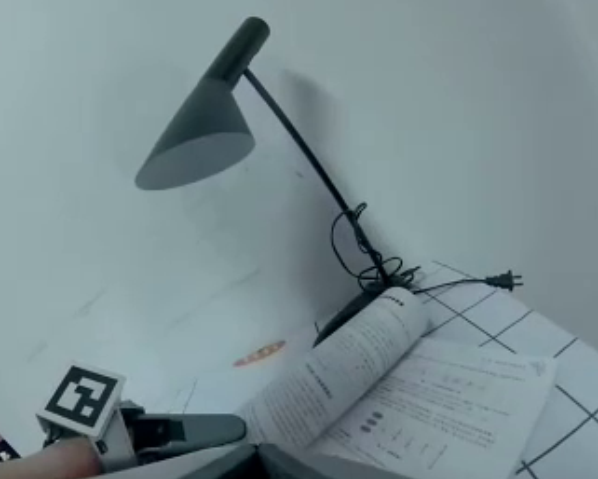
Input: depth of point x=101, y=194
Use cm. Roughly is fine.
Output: Around 52 centimeters.
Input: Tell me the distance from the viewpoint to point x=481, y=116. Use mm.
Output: Around 510 millimeters.
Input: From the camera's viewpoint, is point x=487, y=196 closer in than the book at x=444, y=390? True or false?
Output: false
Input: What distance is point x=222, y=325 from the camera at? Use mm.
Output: 551 millimeters.
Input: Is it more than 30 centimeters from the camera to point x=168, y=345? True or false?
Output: true
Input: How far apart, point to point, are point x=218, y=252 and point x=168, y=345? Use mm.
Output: Around 254 millimeters.
